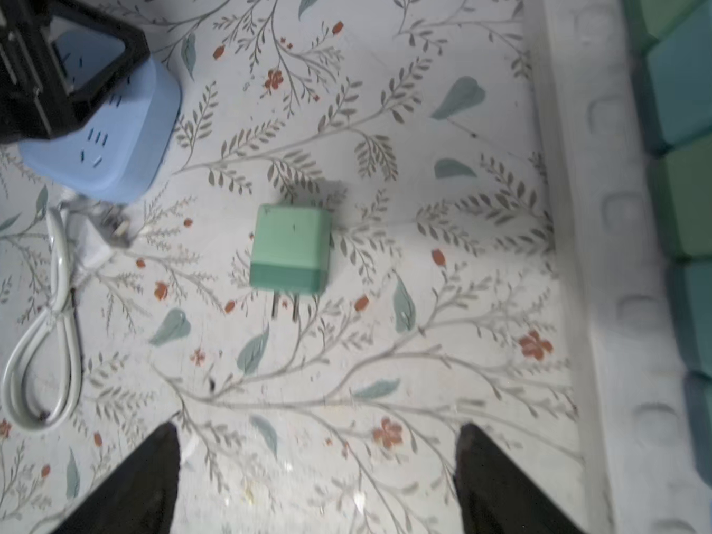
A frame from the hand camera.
Q1. If I stand where the camera is, which way do I move my hand to go from the green charger plug to the light blue socket block at (708,86), right or left?
1. left 2. right
A1. 2

Q2. After mirroring the image left-to-right, would the green charger plug sit to the left or right of the light blue socket block at (708,86)?
1. right 2. left
A2. 1

Q3. Which would a lidar pulse from the camera bounce back from sooner: the green charger plug or the light blue socket block at (708,86)?
1. the green charger plug 2. the light blue socket block
A3. 2

